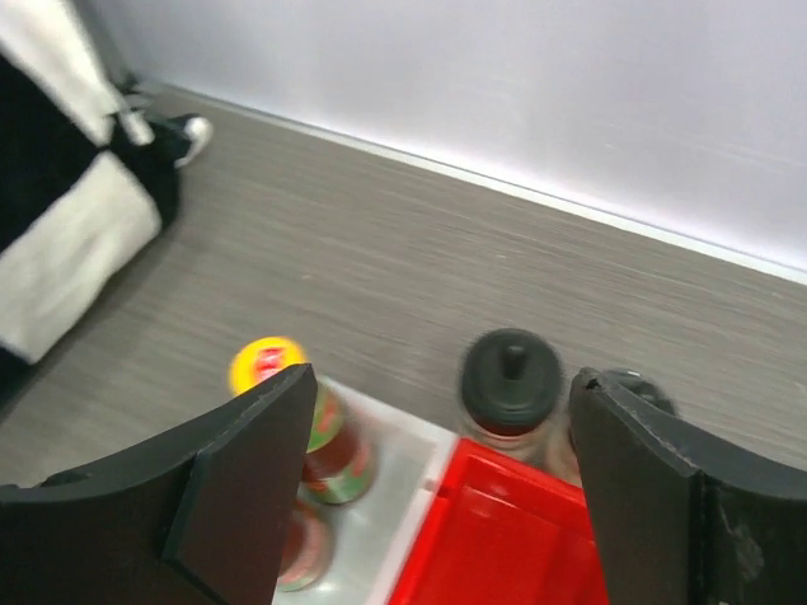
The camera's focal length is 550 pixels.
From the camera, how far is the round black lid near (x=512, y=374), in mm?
312 mm
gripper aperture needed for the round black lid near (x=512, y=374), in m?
0.057 m
